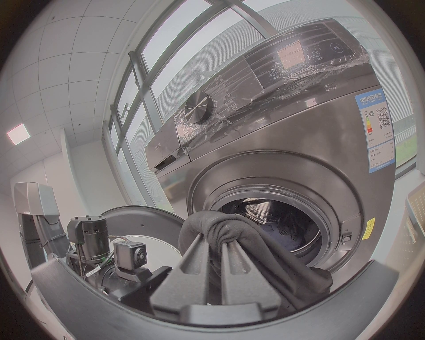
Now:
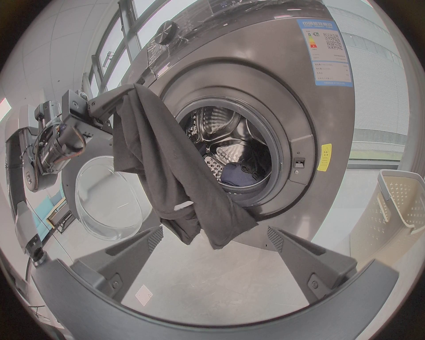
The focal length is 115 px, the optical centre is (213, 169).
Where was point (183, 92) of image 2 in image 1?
[224, 178]
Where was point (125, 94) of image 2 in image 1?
moved
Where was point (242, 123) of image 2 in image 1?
hidden
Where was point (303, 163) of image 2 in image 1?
[350, 236]
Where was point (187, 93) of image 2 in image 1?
[230, 180]
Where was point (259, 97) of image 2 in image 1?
[314, 188]
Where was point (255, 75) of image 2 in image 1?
[312, 168]
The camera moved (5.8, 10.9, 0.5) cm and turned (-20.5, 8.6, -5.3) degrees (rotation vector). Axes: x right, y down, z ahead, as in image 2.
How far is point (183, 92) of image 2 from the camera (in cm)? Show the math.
Match in image 1: (224, 178)
Lens distortion: too large to triangulate
Depth ≈ 22.6 cm
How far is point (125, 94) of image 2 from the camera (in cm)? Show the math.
Match in image 1: it moved, so can't triangulate
Depth ≈ 11.8 cm
